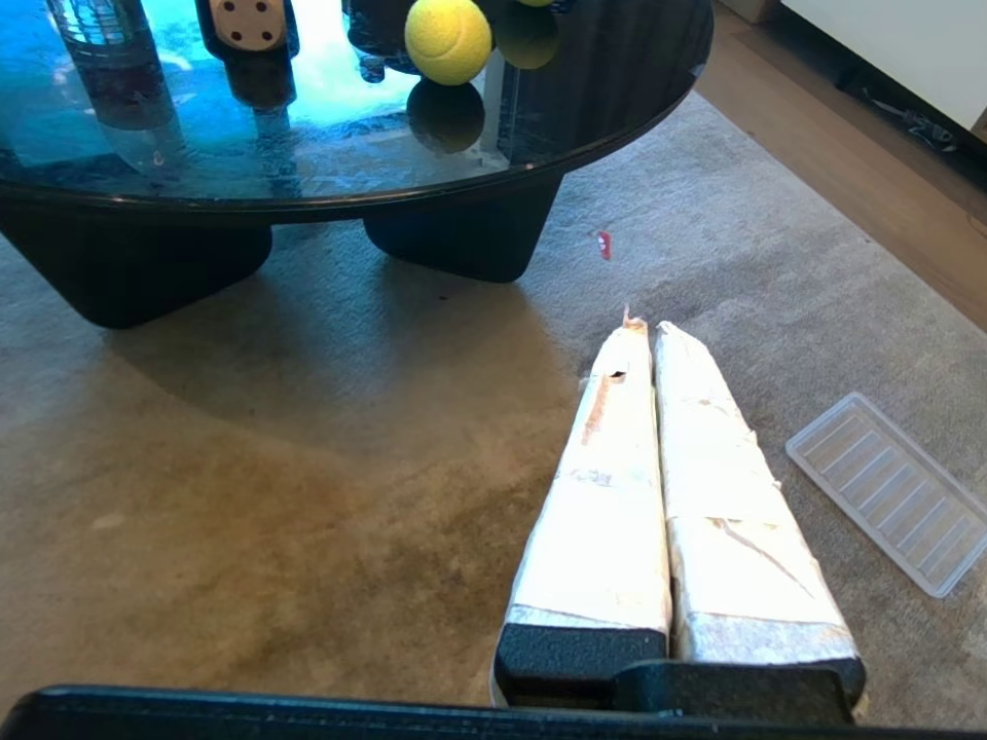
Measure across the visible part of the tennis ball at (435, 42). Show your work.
True span ≈ 6.5 cm
Edges: (405, 42), (491, 42)
Span in the image = 491 - 405 = 86 px
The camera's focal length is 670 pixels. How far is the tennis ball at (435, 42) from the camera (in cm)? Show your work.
Depth = focal length * true span / span in the image = 670 * 6.5 / 86 = 50.6 cm
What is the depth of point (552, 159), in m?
0.502
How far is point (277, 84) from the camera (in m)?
0.494
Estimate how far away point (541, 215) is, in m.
0.905
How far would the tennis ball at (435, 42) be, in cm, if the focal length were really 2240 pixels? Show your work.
Depth = focal length * true span / span in the image = 2240 * 6.5 / 86 = 169.3 cm
